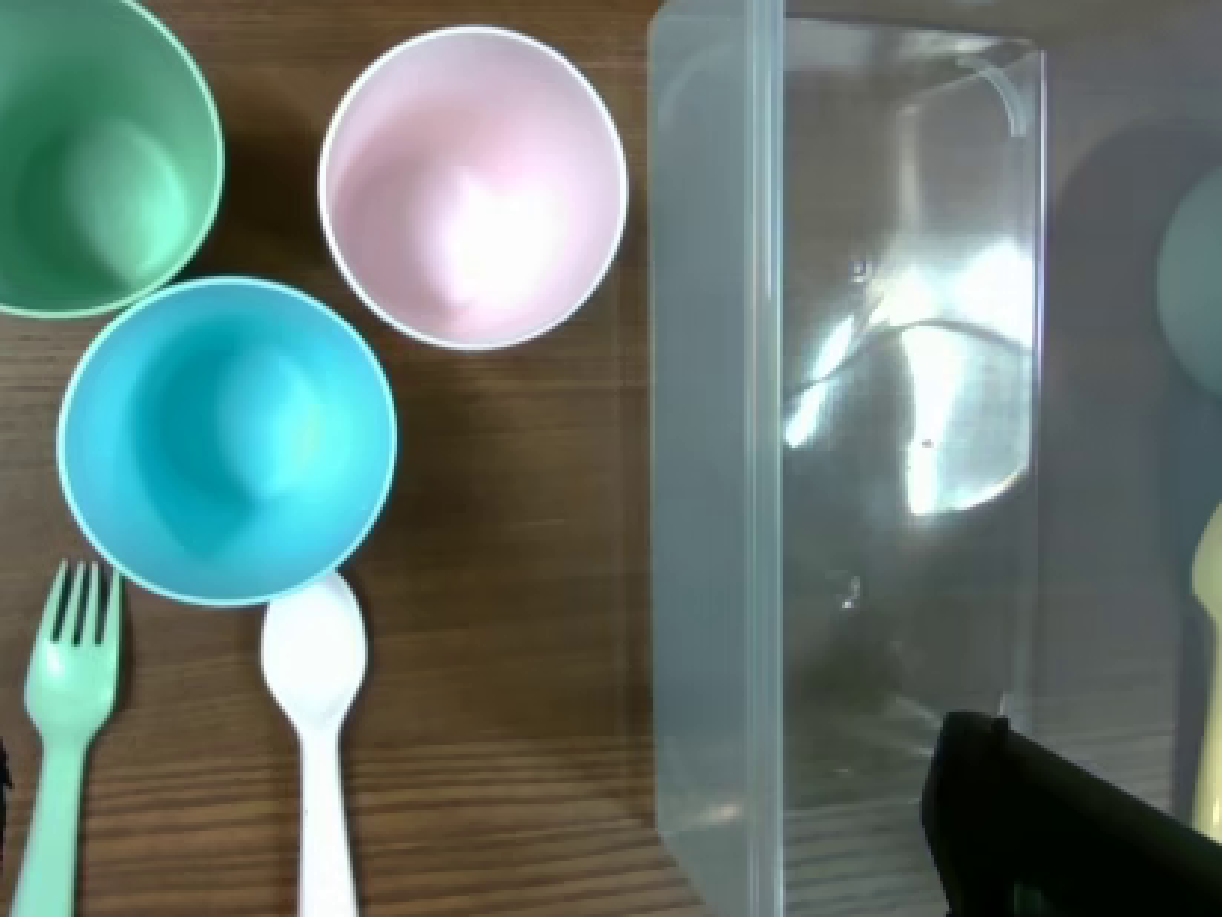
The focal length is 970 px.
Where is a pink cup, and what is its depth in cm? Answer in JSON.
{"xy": [473, 176], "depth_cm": 30.9}
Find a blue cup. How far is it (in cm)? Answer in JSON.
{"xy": [226, 413], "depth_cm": 29.8}
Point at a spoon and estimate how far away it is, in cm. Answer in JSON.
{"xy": [312, 654], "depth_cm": 30.7}
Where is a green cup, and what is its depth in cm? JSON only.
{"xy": [37, 137], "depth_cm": 27.6}
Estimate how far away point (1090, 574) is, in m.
0.38
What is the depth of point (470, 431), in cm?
32.1
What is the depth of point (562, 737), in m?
0.33
